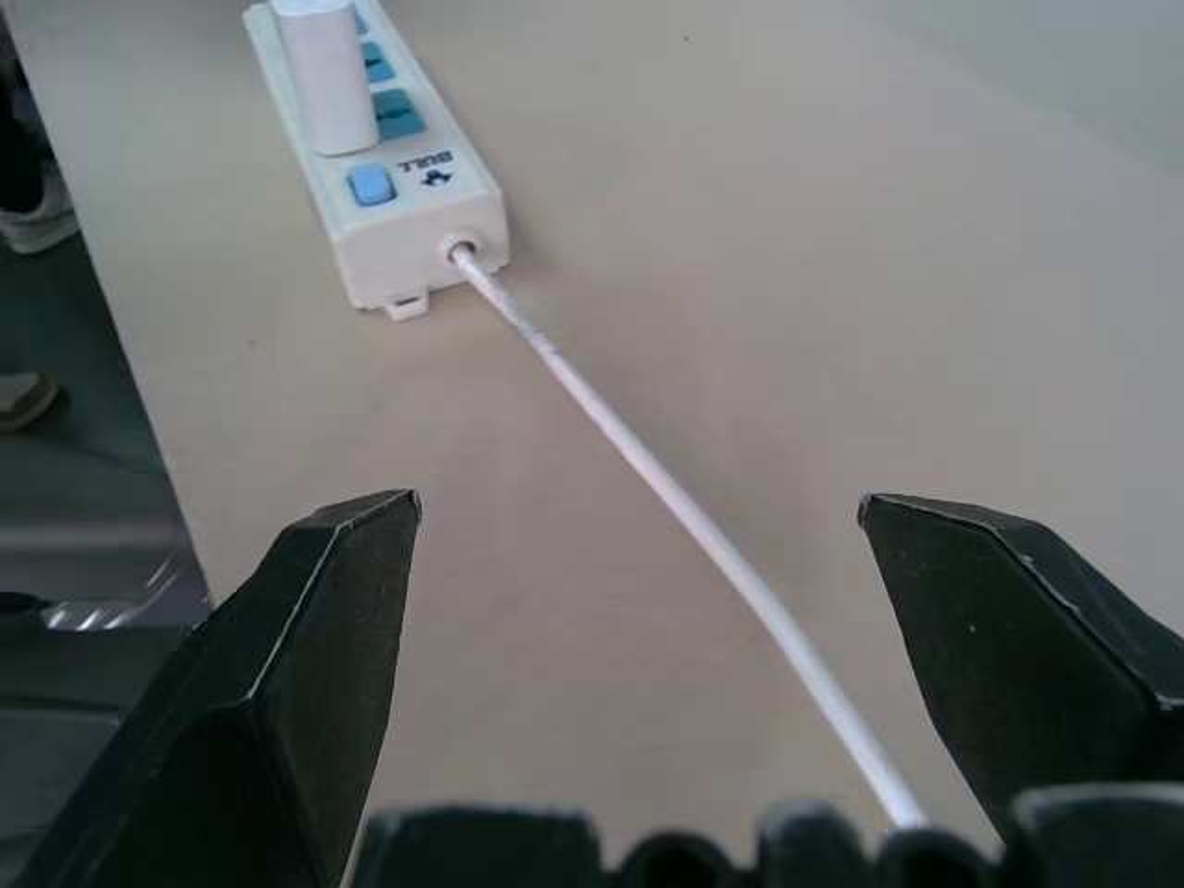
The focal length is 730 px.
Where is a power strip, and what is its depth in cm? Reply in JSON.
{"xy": [404, 198], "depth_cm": 24.6}
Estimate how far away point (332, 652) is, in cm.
6.9
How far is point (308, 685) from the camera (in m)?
0.064
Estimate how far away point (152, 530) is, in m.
0.393
